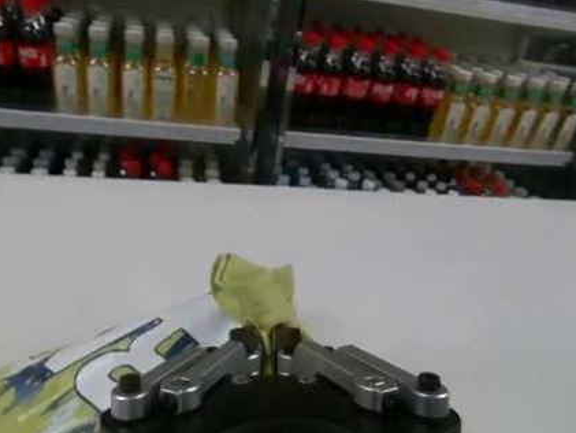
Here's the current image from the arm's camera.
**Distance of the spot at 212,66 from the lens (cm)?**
106.0 cm

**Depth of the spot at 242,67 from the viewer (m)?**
1.077 m

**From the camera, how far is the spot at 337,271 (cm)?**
47.6 cm

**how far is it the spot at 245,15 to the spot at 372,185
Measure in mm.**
554 mm

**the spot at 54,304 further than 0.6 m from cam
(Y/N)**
N

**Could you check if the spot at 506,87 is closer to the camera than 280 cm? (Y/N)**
Y

